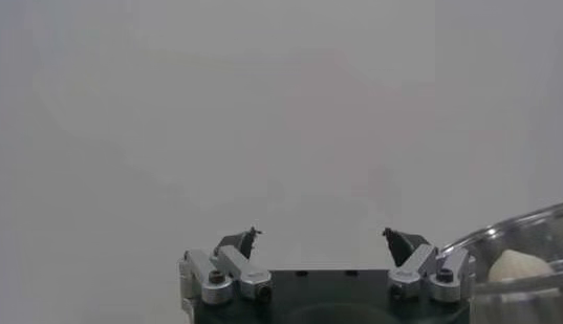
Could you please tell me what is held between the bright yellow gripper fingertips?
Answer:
The gripper fingertips are actually black, not yellow, and nothing is held between them.
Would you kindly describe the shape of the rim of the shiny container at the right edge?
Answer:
The visible part of the rim is curved.
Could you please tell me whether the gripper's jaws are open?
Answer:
Yes, the gripper's jaws are open.
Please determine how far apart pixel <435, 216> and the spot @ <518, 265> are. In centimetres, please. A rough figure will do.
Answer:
I'd say 17 cm.
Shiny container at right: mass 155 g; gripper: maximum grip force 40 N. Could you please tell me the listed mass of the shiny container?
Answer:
155 g
